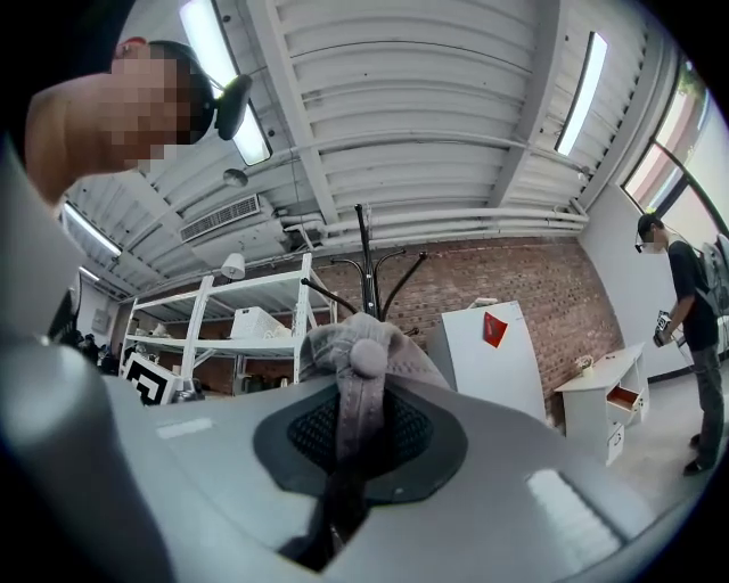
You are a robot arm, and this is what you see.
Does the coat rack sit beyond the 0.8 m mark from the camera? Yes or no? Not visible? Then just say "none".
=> no
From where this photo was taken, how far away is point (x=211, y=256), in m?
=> 1.69 m
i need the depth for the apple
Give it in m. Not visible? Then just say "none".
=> none
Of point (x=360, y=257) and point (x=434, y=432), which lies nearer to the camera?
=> point (x=434, y=432)
